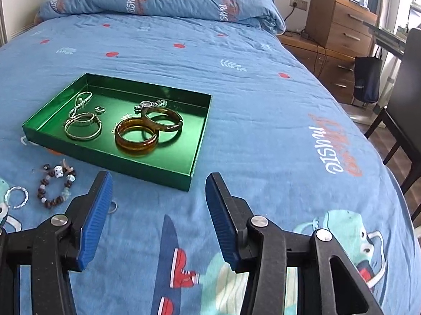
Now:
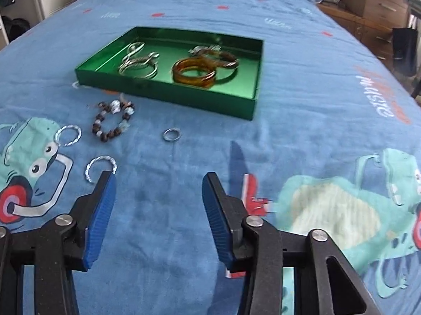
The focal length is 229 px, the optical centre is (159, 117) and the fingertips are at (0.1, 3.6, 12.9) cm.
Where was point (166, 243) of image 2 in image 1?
[104, 307]
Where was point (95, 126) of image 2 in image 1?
[40, 191]
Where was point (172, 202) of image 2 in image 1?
[108, 273]
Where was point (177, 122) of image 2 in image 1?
[115, 193]
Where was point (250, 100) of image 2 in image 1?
[186, 175]
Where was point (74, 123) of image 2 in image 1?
[22, 184]
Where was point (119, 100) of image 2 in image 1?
[62, 165]
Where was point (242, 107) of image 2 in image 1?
[178, 180]
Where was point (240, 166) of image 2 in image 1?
[171, 241]
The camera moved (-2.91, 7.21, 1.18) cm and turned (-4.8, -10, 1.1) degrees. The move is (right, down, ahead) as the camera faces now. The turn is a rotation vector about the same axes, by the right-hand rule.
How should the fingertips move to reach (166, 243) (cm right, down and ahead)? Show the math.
In image 1: (104, 307)
Lens distortion: too large to triangulate
Depth by eye ≈ 18.5 cm
Right of the camera ≈ 0.7 cm
Down from the camera ≈ 11.4 cm
From the fingertips = (right, down, depth) - fingertips = (0.7, 11.4, 18.5) - (0.1, 3.6, 12.9) = (0.6, 7.8, 5.6) cm
If I closed now, would that point be between the fingertips? no
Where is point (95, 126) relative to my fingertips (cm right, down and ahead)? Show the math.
In image 1: (40, 191)
Lens distortion: too large to triangulate
Depth by eye ≈ 30.3 cm
Right of the camera = (x - centre x) * depth / focal length = (95 - 159) * 30.3 / 229 = -8.5 cm
Down from the camera = (y - centre y) * depth / focal length = (126 - 117) * 30.3 / 229 = 1.2 cm
From the fingertips = (right, down, depth) - fingertips = (-8.5, 1.2, 30.3) - (0.1, 3.6, 12.9) = (-8.6, -2.4, 17.4) cm
If I closed now, would that point be between the fingertips? no
